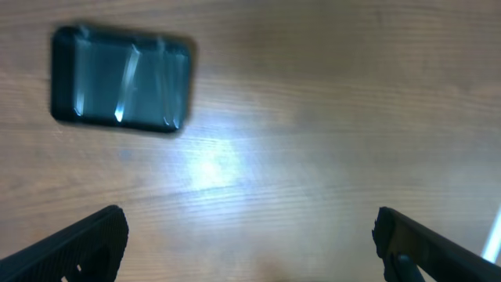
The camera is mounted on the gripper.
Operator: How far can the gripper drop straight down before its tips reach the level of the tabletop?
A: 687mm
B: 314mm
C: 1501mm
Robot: B: 314mm
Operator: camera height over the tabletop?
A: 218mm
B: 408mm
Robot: B: 408mm
